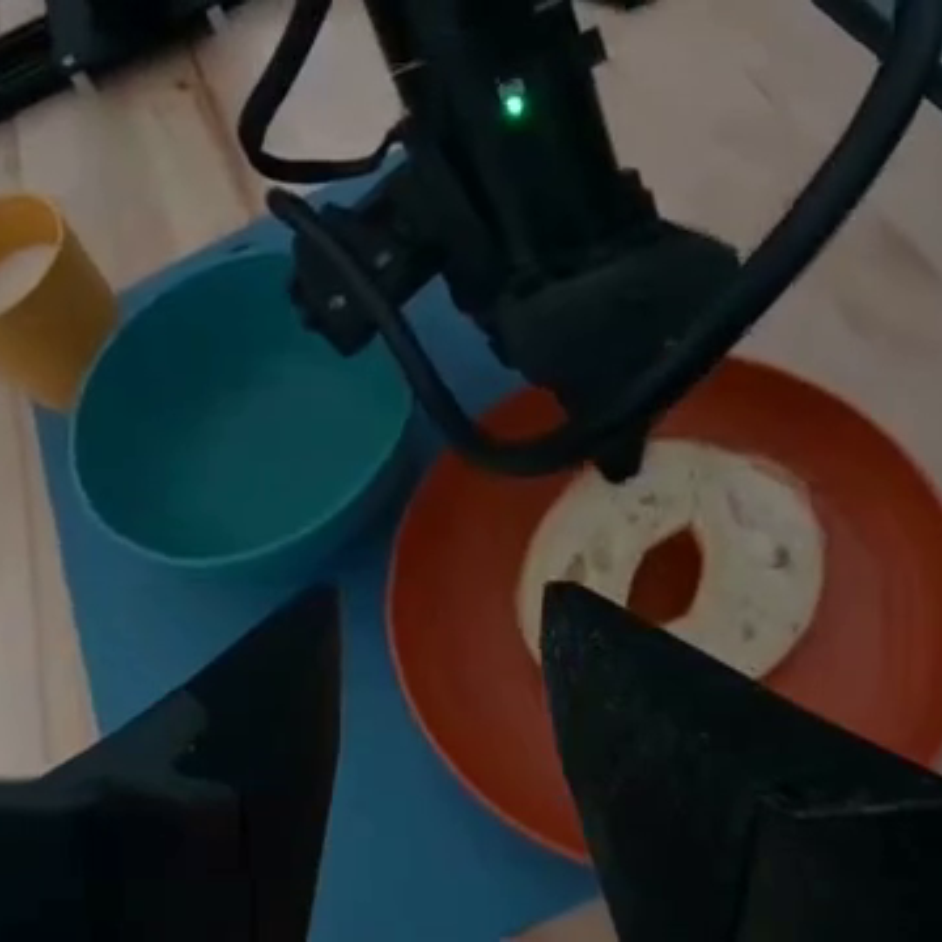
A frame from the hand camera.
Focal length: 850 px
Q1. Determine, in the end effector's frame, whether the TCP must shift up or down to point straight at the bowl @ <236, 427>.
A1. Down.

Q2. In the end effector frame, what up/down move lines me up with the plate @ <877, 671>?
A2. 9.8 centimetres down.

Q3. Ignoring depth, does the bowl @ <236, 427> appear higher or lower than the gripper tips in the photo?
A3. Higher.

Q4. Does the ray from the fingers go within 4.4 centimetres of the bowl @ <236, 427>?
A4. Nope.

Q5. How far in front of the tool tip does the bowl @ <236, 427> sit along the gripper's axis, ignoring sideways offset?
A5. 29.4 centimetres.

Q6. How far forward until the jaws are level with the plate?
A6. 14.2 centimetres.

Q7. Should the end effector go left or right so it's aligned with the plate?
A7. Right.

